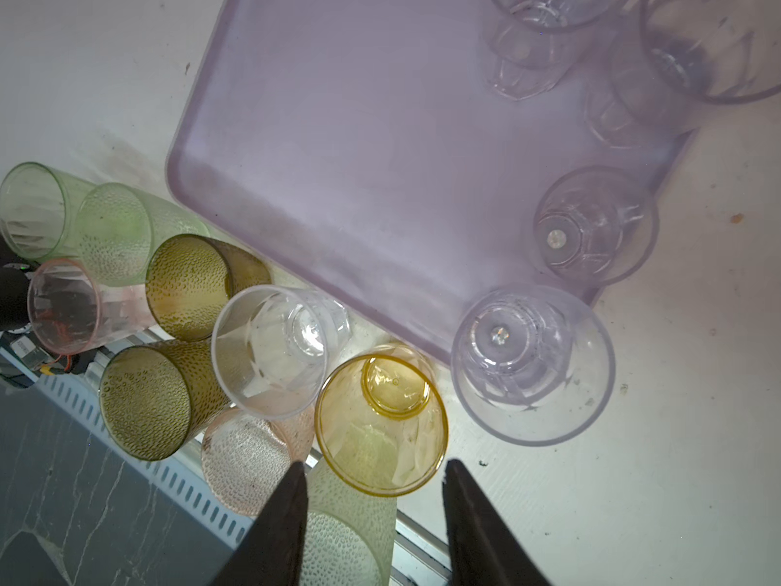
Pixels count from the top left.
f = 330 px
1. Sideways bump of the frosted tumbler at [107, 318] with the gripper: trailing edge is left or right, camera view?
right
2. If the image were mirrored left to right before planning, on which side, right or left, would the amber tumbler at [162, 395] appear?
right
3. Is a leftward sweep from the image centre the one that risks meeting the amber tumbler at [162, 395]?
yes
